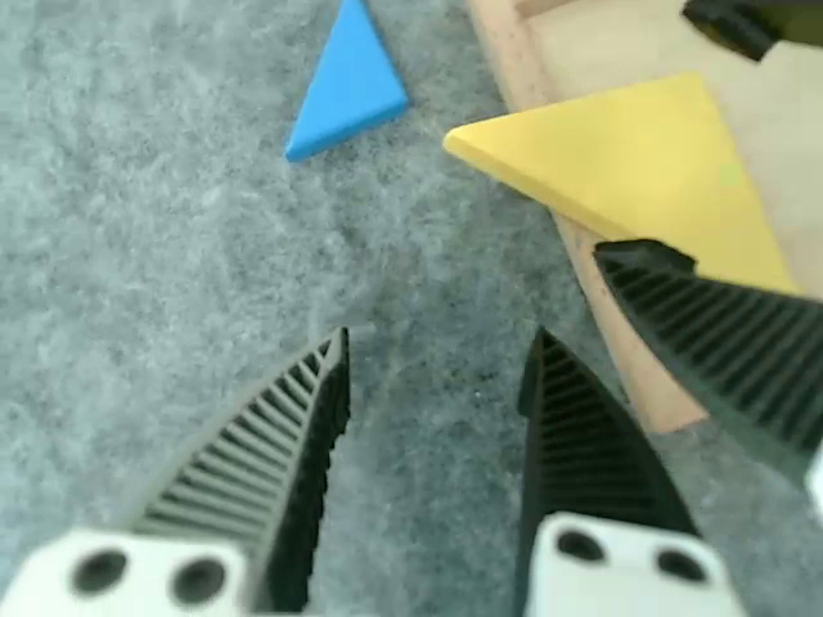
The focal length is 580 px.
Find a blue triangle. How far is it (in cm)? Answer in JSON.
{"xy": [345, 84], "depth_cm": 15.5}
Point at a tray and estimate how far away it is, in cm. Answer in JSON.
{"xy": [527, 90], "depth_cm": 14.6}
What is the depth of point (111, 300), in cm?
15.5
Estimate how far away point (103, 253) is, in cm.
15.8
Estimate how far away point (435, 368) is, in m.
0.147
